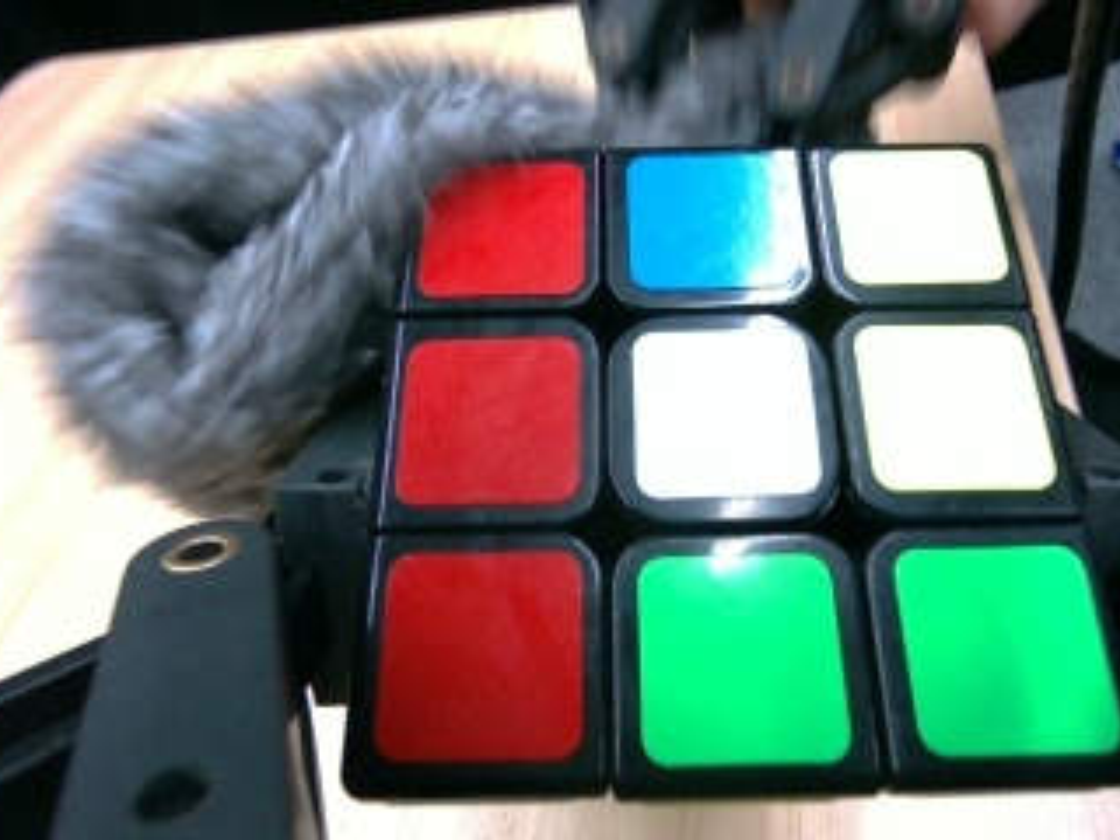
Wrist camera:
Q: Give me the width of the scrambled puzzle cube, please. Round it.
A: 0.07 meters.
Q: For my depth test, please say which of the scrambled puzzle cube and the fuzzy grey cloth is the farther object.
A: The fuzzy grey cloth.
